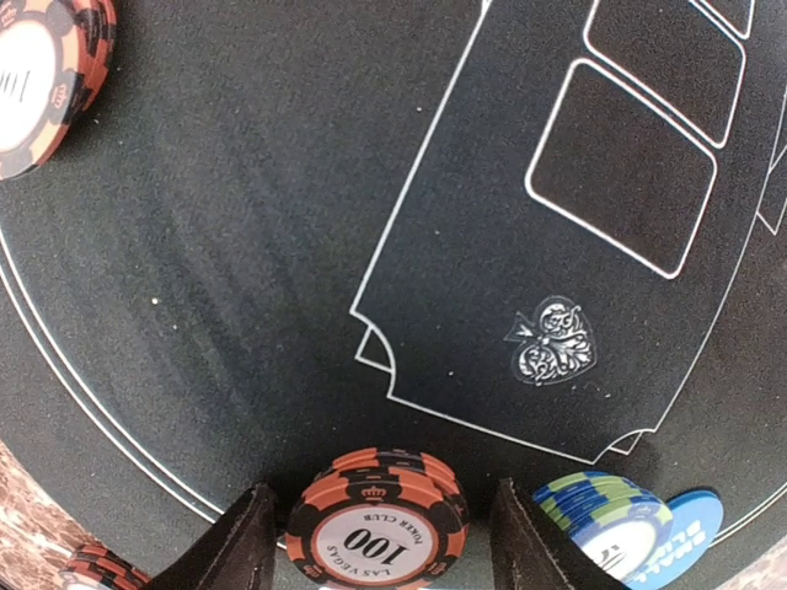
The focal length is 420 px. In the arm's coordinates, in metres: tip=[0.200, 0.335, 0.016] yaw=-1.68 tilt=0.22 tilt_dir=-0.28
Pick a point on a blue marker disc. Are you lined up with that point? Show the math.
Blue marker disc: at (695, 523)
Going straight down, the gripper lands at: (384, 509)
Error right in the image ≈ 0.103 m
Error up in the image ≈ -0.025 m
Image right, in the arm's axes = (cos(yaw), sin(yaw)) = (cos(-1.68), sin(-1.68)) = (-0.109, -0.994)
Image up, in the arm's axes = (-sin(yaw), cos(yaw)) = (0.994, -0.109)
Move = error right × image right + error up × image up = 0.103 × (-0.109, -0.994) + (-0.025) × (0.994, -0.109) = (-0.036, -0.100) m
Target = tip + move = (0.200, 0.335) + (-0.036, -0.100) = (0.164, 0.235) m
Length of the move = √((-0.036)² + (-0.100)²) = 0.106 m
Lined up (within 0.02 m)? 0.106 ≥ 0.02, so no
